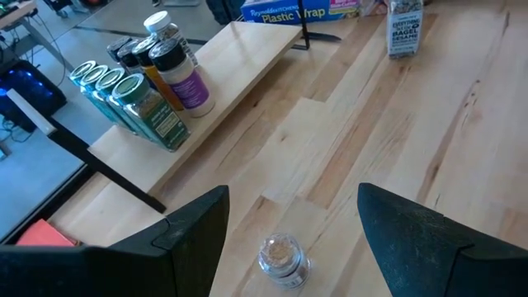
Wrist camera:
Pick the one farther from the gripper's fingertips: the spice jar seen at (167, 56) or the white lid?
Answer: the white lid
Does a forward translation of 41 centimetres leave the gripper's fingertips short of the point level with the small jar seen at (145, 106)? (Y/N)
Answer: N
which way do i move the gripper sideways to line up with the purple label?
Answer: left
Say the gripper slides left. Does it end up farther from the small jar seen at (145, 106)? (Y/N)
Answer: N
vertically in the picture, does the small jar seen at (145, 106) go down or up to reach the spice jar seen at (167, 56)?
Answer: up
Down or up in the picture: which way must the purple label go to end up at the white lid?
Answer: up
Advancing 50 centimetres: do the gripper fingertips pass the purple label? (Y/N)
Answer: Y
